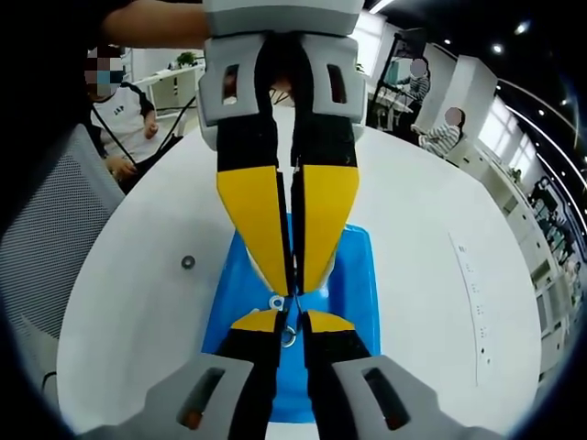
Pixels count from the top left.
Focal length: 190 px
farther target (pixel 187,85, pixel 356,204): pixel 187,85
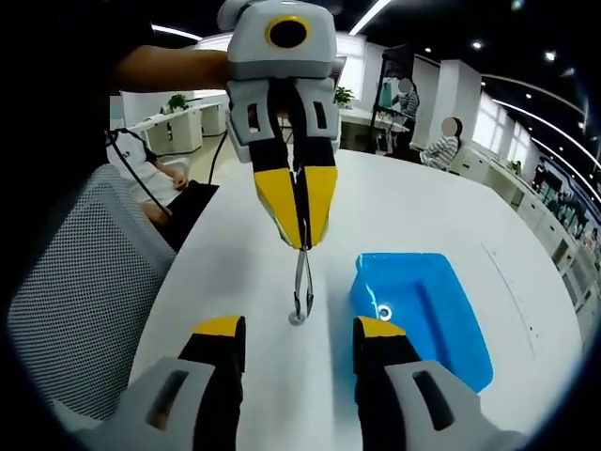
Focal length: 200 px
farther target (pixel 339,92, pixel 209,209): pixel 339,92
